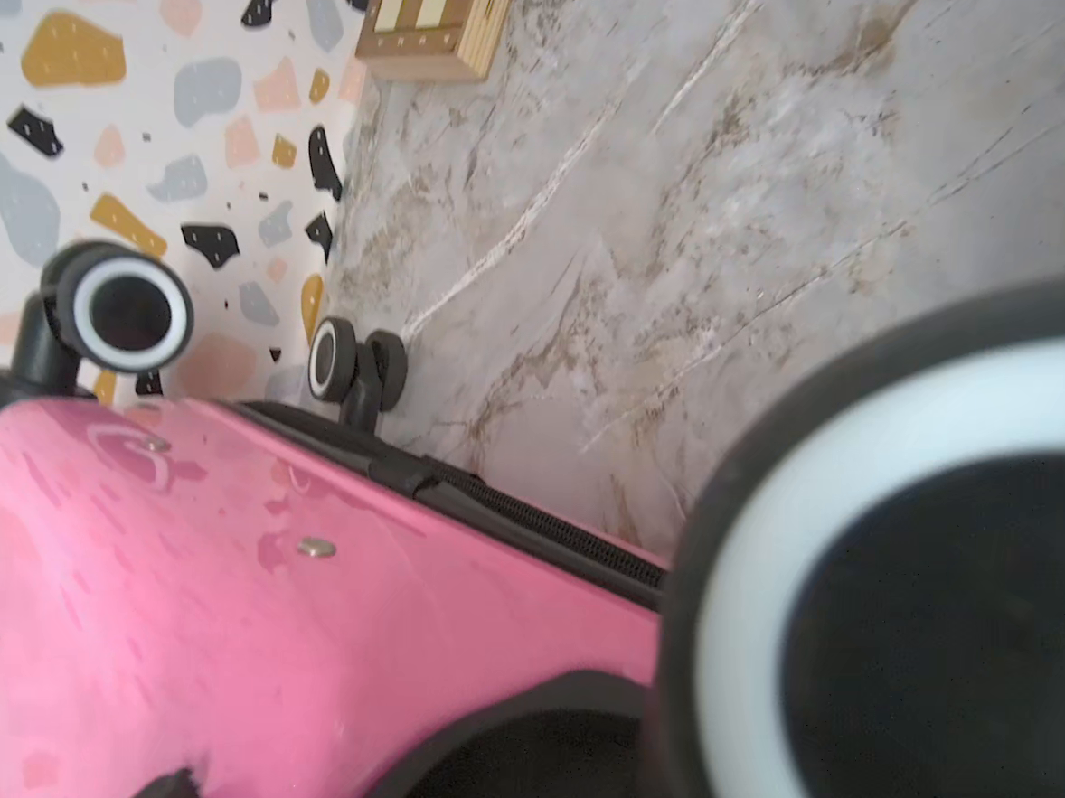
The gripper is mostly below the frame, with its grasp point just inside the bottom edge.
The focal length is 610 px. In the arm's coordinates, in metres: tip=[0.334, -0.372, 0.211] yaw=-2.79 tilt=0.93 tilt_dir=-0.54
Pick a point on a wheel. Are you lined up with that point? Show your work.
Wheel: at (383, 342)
Going straight down, the gripper lands at: (823, 670)
Gap right in the image ≈ -0.242 m
Gap up in the image ≈ 0.182 m
Image right, in the arm's axes = (cos(yaw), sin(yaw)) = (cos(-2.79), sin(-2.79)) = (-0.939, -0.344)
Image up, in the arm's axes = (-sin(yaw), cos(yaw)) = (0.344, -0.939)
Move = gap right × image right + gap up × image up = -0.242 × (-0.939, -0.344) + 0.182 × (0.344, -0.939) = (0.290, -0.088) m
Target = tip + move = (0.334, -0.372) + (0.290, -0.088) = (0.624, -0.460) m
Length of the move = √(0.290² + (-0.088)²) = 0.303 m
Lined up (within 0.02 m)? 0.303 ≥ 0.02, so no
